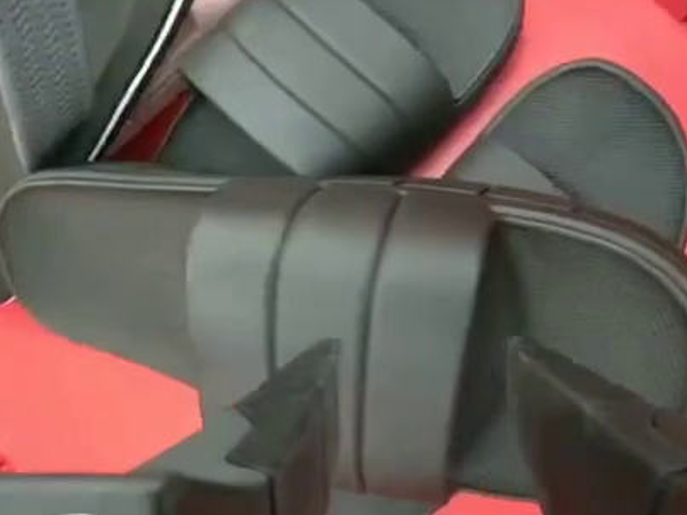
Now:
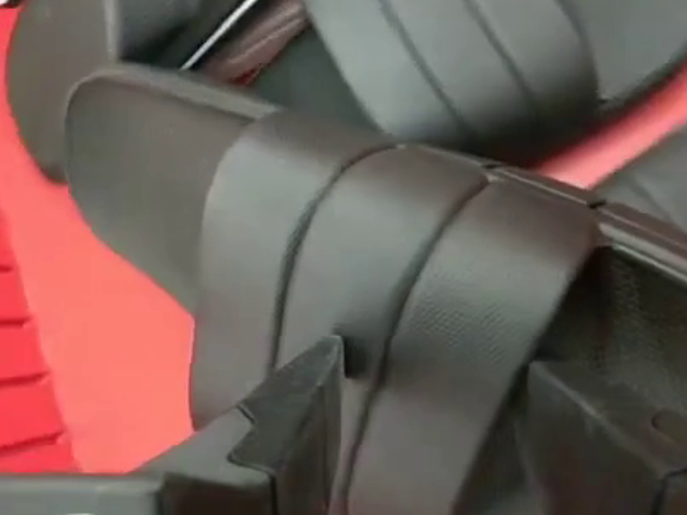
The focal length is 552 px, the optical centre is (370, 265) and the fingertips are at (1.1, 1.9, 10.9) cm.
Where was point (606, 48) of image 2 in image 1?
[445, 60]
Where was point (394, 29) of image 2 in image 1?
[281, 88]
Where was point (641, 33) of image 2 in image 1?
[466, 46]
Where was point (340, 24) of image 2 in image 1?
[231, 93]
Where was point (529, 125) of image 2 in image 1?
[404, 139]
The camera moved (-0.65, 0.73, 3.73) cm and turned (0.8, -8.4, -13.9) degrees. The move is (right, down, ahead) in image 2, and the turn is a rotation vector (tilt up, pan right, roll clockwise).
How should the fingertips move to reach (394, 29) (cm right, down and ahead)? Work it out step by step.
Match in image 1: (281, 88)
Lens distortion: small
Without the rotation = (281, 88) rotated by (-0.8, 8.4, 13.9) degrees = (406, 91)
Disparity in y = 91 - 29 = 62 px
Pixels from centre = 91 - 265 = -174 px
Depth = (focal length * move down - pixels from centre * move ahead) / disparity = (552 * 0.73 - (-174) * 3.73) / 62 = (402.96 - (-649.02)) / 62 = 1051.98 / 62 = 17.0 cm
Right of the camera = (x - centre x) * depth / focal length = (394 - 370) * 17.0 / 552 = 0.7 cm
Down from the camera = (y - centre y) * depth / focal length = (29 - 265) * 17.0 / 552 = -7.3 cm
From the fingertips = (right, down, depth) - fingertips = (0.7, -7.3, 17.0) - (1.1, 1.9, 10.9) = (-0.4, -9.2, 6.1) cm
Would closing now pinch that exact spot? no
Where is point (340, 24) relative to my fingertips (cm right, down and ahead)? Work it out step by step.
Match in image 1: (231, 93)
Lens distortion: small
Without the rotation = (231, 93) rotated by (-0.8, 8.4, 13.9) degrees = (357, 87)
Disparity in y = 87 - 24 = 63 px
Pixels from centre = 87 - 265 = -178 px
Depth = (focal length * move down - pixels from centre * move ahead) / disparity = (552 * 0.73 - (-178) * 3.73) / 63 = (402.96 - (-663.94)) / 63 = 1066.9 / 63 = 16.9 cm
Right of the camera = (x - centre x) * depth / focal length = (340 - 370) * 16.9 / 552 = -0.9 cm
Down from the camera = (y - centre y) * depth / focal length = (24 - 265) * 16.9 / 552 = -7.4 cm
From the fingertips = (right, down, depth) - fingertips = (-0.9, -7.4, 16.9) - (1.1, 1.9, 10.9) = (-2.0, -9.3, 6.0) cm
Would closing now pinch that exact spot? no
